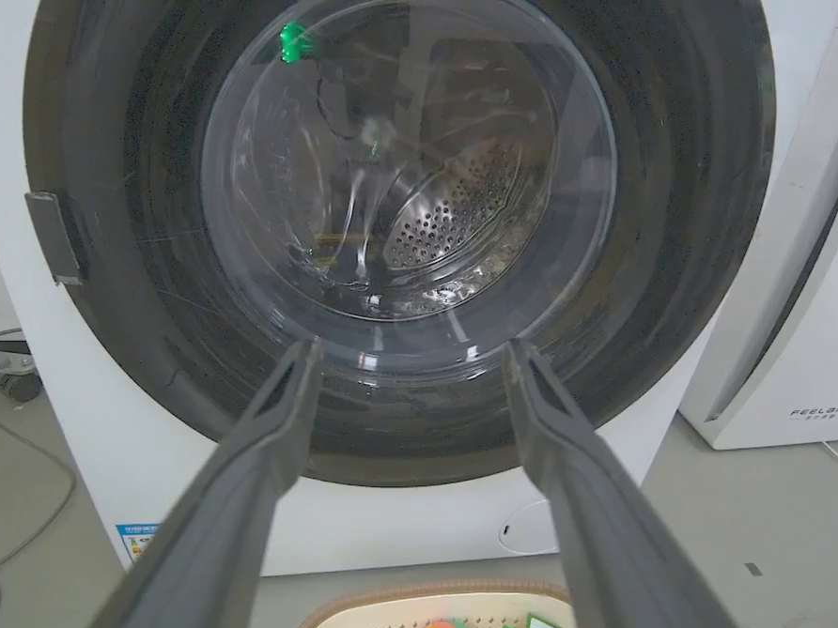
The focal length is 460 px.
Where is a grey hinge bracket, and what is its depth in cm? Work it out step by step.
Location: (55, 234)
Edge pixels: (39, 191), (69, 285)
Span in pixels = √((69 − 39)² + (285 − 191)²) = 99 px
Actual span ≈ 6.1 cm
Distance from the camera = focal length × actual span ÷ span in pixels = 460 × 6.1 ÷ 99 = 28.3 cm
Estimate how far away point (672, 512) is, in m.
0.709
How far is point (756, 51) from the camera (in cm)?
26.3
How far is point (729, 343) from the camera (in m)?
0.772
